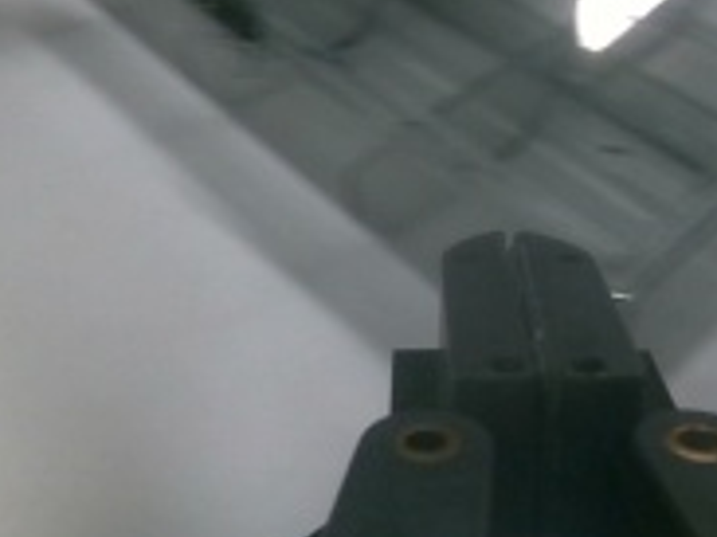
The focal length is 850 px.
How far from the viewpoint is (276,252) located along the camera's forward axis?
18.1 centimetres

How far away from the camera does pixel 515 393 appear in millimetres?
73

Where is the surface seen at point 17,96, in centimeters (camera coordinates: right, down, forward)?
(-8.6, -4.4, 22.4)

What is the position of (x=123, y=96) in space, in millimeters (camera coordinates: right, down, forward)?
(-59, -44, 220)

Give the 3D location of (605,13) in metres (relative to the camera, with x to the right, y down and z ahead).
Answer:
(0.066, -0.068, 0.221)

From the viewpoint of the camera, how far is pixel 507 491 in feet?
0.244

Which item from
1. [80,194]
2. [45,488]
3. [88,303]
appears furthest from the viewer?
[80,194]

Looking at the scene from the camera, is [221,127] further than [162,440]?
Yes

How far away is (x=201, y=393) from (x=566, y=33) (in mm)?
130

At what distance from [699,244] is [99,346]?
0.113 meters

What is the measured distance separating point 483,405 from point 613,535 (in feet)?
0.054

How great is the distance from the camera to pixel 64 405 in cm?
16.2

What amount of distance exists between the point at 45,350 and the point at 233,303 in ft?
0.120

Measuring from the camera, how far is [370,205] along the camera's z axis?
0.167 metres

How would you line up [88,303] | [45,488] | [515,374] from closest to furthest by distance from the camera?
1. [515,374]
2. [45,488]
3. [88,303]

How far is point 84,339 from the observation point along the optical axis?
172 mm

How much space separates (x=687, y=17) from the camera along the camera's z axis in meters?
0.215

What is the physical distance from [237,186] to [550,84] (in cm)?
7.9

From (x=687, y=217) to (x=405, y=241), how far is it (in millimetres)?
61

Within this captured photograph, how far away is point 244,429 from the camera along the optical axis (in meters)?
0.155

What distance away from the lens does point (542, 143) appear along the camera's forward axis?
0.192m

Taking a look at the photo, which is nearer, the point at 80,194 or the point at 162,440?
the point at 162,440
